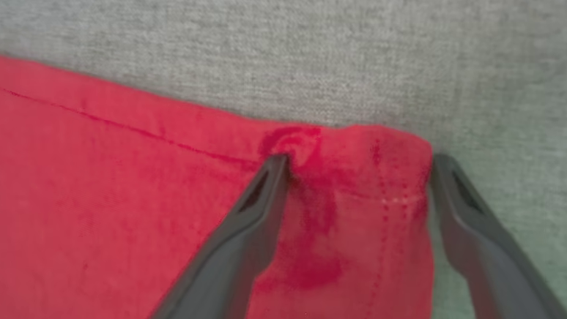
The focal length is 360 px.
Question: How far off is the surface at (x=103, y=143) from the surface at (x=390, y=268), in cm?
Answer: about 9.4 cm

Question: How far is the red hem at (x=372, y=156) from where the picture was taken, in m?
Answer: about 0.091 m

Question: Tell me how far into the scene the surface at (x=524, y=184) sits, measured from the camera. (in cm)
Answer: about 8.2 cm

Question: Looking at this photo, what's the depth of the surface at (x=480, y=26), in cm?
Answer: about 8.3 cm

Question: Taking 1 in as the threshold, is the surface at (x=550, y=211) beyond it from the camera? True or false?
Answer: true

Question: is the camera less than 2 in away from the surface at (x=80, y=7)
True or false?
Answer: false

